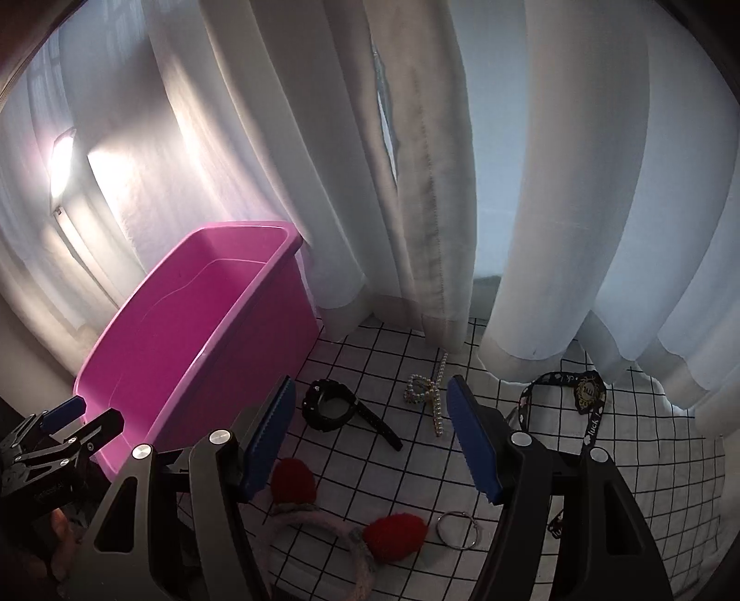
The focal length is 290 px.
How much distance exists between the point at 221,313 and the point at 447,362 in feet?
1.315

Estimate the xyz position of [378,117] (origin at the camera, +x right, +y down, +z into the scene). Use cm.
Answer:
(0.6, -16.0, 19.2)

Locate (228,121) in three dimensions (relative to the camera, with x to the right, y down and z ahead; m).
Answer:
(-0.156, -0.210, 0.229)

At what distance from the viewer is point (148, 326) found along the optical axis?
0.345m

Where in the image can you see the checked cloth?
[648, 462]

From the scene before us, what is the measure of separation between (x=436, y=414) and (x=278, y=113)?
363mm

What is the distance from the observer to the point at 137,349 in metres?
0.327

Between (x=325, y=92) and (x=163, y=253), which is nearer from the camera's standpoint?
(x=325, y=92)

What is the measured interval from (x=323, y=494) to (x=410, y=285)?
27.8cm

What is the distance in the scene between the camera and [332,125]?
0.219 meters

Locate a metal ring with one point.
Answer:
(457, 529)

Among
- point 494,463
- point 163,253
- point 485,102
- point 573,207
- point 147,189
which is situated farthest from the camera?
point 163,253

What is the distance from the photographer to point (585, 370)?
1.067 feet

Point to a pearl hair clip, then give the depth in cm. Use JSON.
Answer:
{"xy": [427, 393], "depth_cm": 32.8}

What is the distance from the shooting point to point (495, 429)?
3.11 inches

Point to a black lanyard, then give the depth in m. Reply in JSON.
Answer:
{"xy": [588, 402], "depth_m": 0.292}

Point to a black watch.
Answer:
(340,411)

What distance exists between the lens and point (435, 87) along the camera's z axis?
0.496ft

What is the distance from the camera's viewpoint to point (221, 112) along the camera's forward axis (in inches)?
8.63

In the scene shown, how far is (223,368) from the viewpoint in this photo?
246mm

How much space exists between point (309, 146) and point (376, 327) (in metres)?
0.281

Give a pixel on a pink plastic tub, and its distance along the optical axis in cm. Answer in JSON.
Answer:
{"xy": [259, 342], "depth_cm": 29.9}

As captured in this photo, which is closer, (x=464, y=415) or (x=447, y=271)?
(x=464, y=415)
